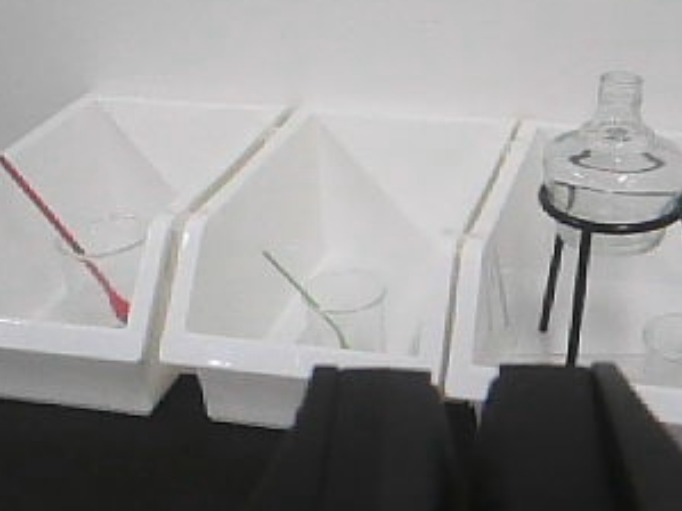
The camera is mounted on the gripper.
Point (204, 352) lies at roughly 60.1 cm from the camera.
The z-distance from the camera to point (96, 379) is 65.0 cm.
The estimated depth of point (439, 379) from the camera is 57.1 cm.
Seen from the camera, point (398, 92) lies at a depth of 74.2 cm.
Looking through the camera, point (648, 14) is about 66.4 cm away.
